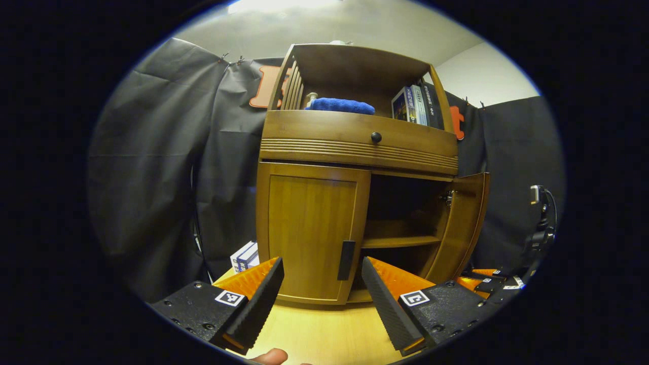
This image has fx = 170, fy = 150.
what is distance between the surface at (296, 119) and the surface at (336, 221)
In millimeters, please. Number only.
295
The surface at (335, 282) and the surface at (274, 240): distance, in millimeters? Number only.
228
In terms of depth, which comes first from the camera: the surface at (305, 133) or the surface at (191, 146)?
surface at (305, 133)
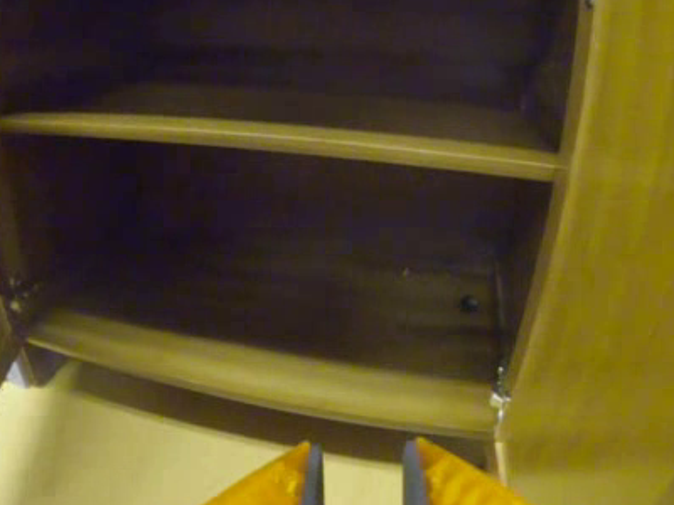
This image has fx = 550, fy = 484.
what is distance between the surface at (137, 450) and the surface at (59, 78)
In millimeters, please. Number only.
507
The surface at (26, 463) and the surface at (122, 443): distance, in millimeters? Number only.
133
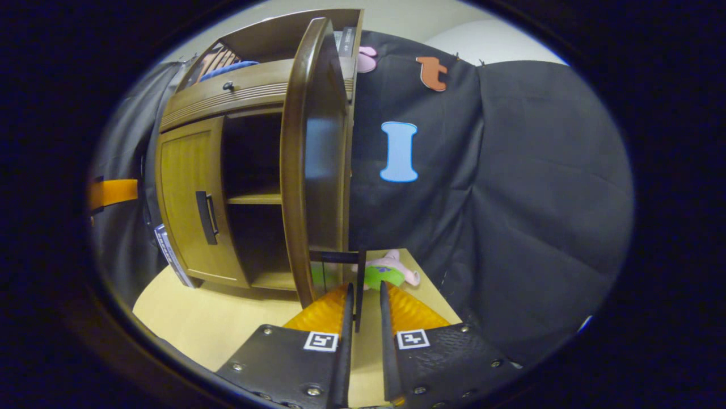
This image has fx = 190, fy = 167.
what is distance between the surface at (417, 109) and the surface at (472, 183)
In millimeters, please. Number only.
506
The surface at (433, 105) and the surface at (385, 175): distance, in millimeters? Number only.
478
